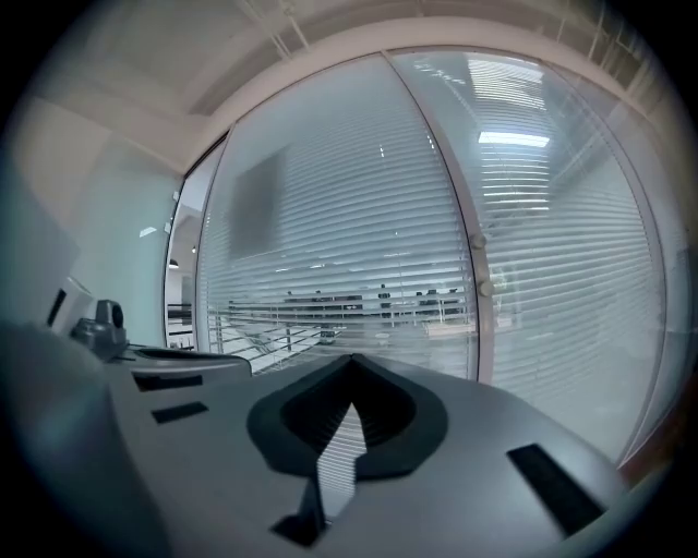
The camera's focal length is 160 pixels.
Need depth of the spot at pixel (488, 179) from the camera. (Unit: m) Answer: 0.321
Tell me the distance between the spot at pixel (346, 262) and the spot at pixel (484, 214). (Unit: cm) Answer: 37.3
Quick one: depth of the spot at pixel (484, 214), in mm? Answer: 321
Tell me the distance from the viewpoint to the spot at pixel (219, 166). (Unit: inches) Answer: 30.3
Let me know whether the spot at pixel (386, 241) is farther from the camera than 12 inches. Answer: Yes.
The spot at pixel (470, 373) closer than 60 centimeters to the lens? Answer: Yes.
